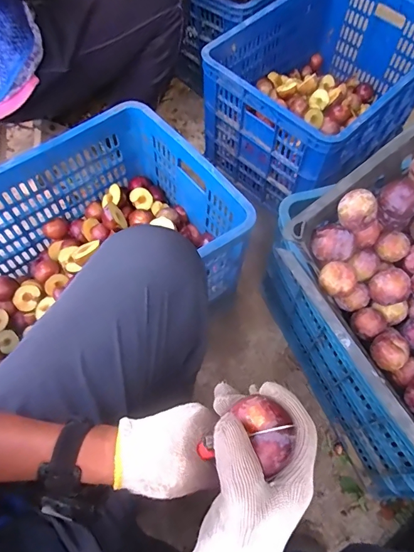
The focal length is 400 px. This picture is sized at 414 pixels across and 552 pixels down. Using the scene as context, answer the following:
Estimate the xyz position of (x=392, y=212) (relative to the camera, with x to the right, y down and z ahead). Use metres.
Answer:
(0.260, -0.088, 0.548)

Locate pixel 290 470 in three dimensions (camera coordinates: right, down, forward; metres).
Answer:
(0.064, 0.150, 0.295)

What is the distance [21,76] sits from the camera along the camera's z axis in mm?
723

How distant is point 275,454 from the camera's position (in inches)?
11.42

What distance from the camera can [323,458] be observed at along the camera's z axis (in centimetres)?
76.9

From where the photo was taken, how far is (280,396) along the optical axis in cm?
32.5

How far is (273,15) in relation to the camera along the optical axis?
95.9cm

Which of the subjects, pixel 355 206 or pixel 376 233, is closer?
pixel 355 206

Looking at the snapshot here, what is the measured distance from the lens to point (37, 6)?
0.764 metres

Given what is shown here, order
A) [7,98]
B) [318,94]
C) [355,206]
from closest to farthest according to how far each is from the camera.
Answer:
[355,206] → [7,98] → [318,94]

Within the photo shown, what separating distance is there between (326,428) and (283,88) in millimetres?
813

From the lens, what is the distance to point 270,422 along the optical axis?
288 mm

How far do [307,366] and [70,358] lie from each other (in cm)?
55.5

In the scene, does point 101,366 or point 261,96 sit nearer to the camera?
point 101,366

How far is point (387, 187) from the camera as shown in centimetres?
55.9

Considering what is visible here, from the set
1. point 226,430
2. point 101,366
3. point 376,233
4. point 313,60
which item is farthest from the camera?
point 313,60

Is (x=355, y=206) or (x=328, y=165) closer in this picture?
(x=355, y=206)

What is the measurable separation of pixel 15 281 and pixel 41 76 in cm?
39.1

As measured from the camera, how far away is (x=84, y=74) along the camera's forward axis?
79.0cm

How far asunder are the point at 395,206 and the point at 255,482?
0.427 m

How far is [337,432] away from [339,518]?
0.516ft

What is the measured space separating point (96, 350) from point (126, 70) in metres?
0.690

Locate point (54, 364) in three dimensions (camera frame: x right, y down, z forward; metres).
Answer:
(-0.158, 0.093, 0.420)
